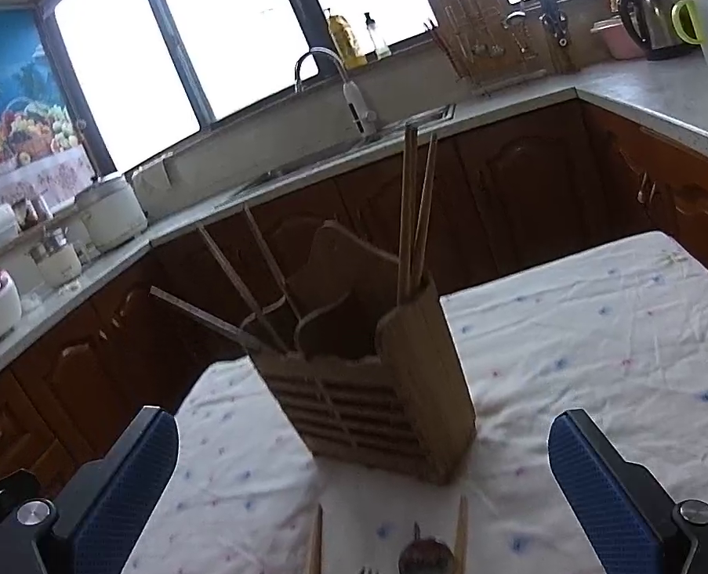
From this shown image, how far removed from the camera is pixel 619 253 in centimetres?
49.6

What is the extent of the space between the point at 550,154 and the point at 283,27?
133.3 cm

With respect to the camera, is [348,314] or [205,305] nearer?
[348,314]

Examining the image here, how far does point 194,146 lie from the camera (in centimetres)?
201.8

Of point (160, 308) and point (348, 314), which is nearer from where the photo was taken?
point (348, 314)

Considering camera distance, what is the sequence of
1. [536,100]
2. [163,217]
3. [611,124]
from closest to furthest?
[611,124], [536,100], [163,217]

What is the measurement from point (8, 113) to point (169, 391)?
5.096ft

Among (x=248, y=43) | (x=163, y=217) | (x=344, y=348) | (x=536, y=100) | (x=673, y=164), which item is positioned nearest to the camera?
(x=344, y=348)

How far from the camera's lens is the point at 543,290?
1.637ft

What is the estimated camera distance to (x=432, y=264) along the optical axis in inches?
55.68

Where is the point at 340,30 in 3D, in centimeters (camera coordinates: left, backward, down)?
(5.3, -166.3, -97.8)

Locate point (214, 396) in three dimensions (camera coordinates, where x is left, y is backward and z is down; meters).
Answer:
(0.179, -0.593, 0.142)

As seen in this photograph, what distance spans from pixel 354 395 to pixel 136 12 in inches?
94.36

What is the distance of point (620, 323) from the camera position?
0.39m

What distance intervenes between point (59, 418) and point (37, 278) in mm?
707

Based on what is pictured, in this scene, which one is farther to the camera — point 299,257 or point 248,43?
point 248,43

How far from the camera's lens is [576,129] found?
1134 mm

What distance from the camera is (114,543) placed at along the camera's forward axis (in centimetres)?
7.4

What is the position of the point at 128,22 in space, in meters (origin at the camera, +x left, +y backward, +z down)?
(1.135, -1.958, -1.315)

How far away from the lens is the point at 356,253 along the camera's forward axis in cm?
34.9

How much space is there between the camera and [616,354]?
0.36 meters

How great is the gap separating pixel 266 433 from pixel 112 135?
2343mm

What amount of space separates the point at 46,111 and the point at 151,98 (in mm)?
576
